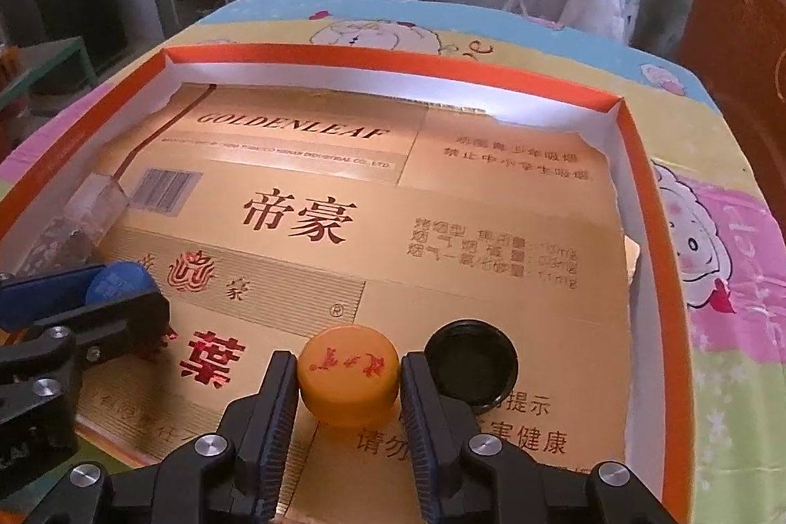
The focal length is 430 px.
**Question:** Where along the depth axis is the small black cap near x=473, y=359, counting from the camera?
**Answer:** about 12.6 centimetres

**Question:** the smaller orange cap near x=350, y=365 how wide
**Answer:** about 2.7 centimetres

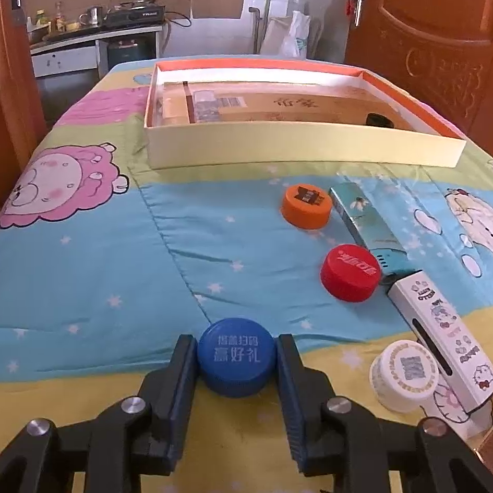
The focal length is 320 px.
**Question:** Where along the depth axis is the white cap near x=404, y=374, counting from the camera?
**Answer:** about 11.0 centimetres

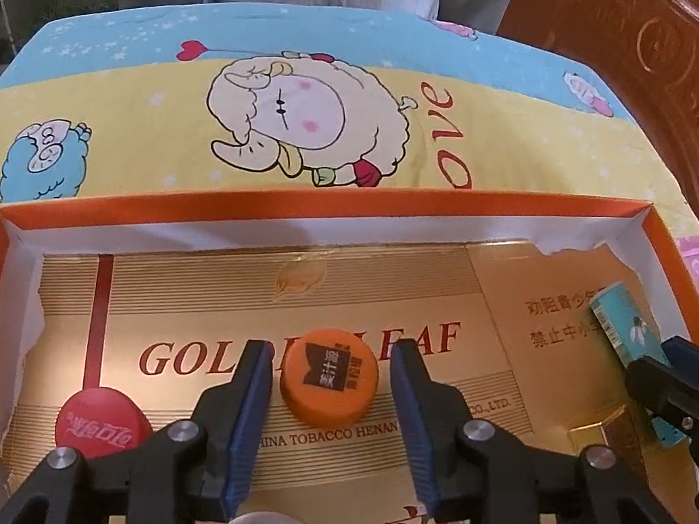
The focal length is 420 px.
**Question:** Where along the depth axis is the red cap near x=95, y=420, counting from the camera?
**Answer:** about 9.5 centimetres

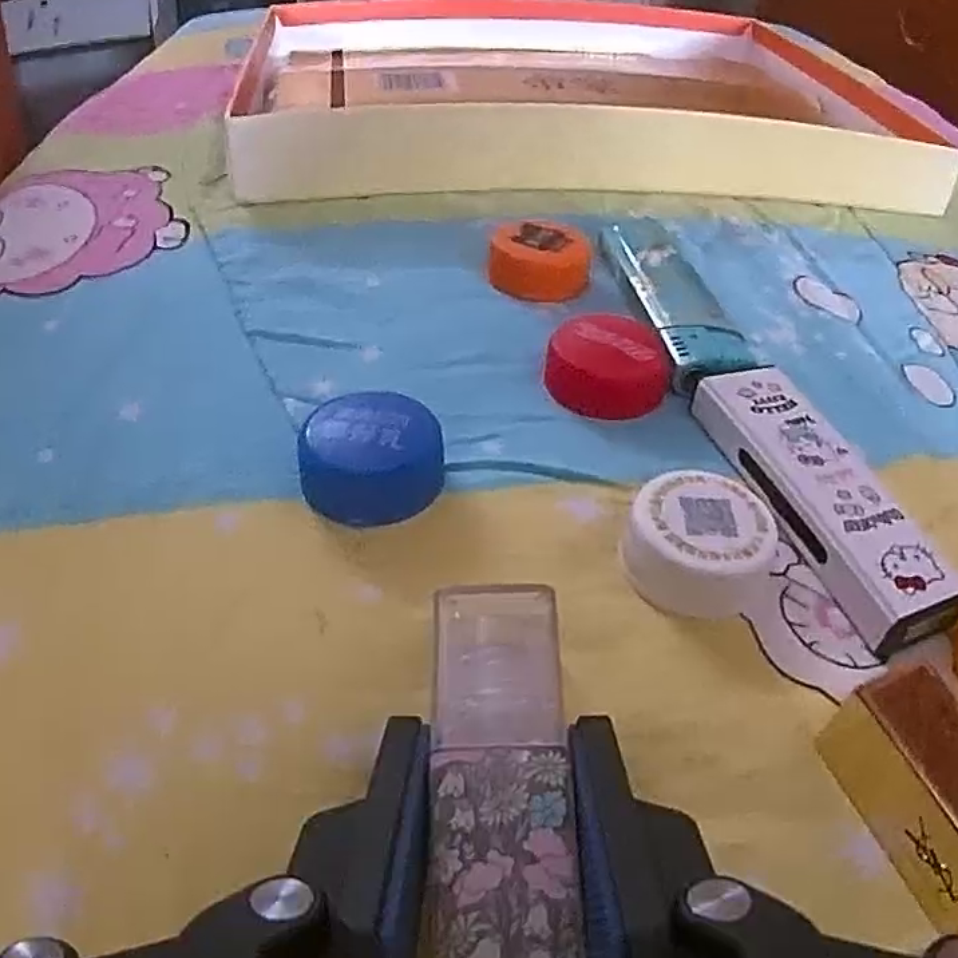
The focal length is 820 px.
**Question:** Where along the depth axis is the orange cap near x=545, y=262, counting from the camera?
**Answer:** about 21.8 centimetres

